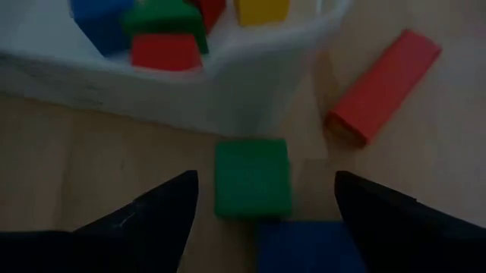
Put a dot at the midpoint of the green cube @ (252, 178) and the red bar @ (383, 83): is the red bar @ (383, 83) to the dot's right or left?
A) left
B) right
B)

Compared with the green cube @ (252, 178), which side edge of the frame is the red bar @ (383, 83) closer to, right or left?
A) right
B) left
A)

Turn the image upside down: which of the green cube @ (252, 178) or the red bar @ (383, 83) would now appear lower?
A) the red bar
B) the green cube
A)

